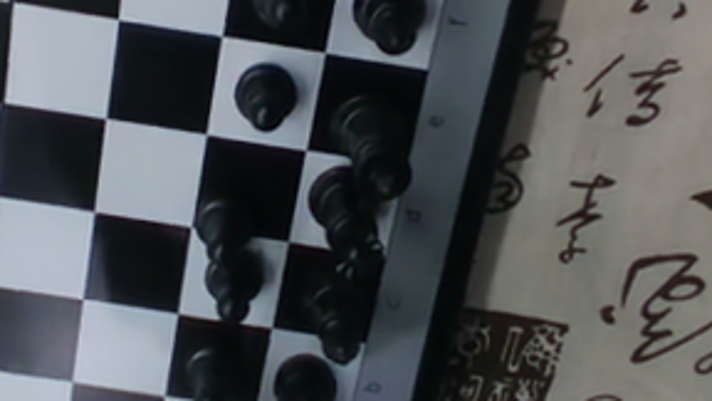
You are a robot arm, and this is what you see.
Compute the norm of the vector from the spot at [171, 214] to the spot at [624, 360].
A: 10 in
B: 15 in
C: 5 in
D: 7 in
C: 5 in
For this image, determine the depth of the spot at [478, 394].
A: 11 in
B: 6 in
C: 23 in
D: 3 in
A: 11 in
which one is more distant the spot at [92, 85] or the spot at [624, 360]
A: the spot at [624, 360]
B: the spot at [92, 85]
A: the spot at [624, 360]
For this image, determine the depth of the spot at [517, 263].
A: 4 in
B: 7 in
C: 11 in
C: 11 in
Depth of the spot at [283, 48] from the viewer?
A: 14 in
B: 4 in
C: 9 in
D: 6 in
C: 9 in
How much is the distance from the spot at [92, 85] to the spot at [478, 394]?
A: 1 in
B: 5 in
C: 2 in
D: 3 in
B: 5 in
